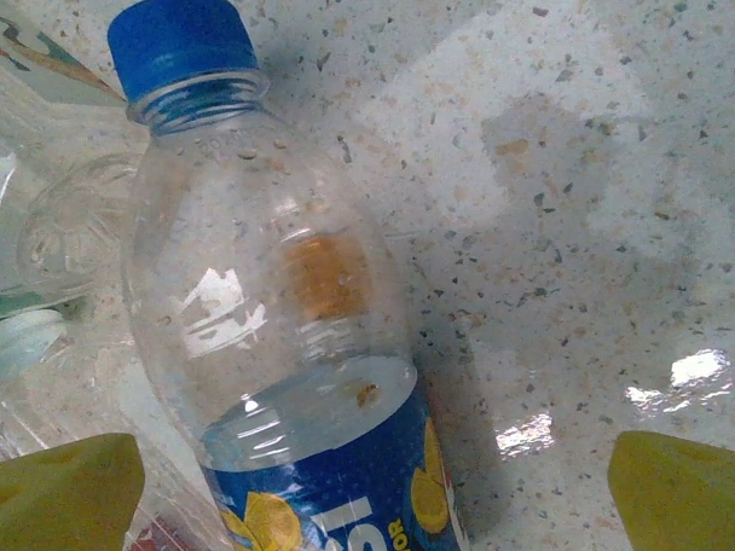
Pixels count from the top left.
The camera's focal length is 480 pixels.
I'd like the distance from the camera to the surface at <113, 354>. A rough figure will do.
182 mm
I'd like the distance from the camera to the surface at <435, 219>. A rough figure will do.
129 mm
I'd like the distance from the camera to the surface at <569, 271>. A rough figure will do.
121 mm
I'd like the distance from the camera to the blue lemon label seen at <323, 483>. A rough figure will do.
93 mm
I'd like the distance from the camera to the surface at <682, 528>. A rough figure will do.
73 mm
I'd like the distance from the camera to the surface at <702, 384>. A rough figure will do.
117 mm
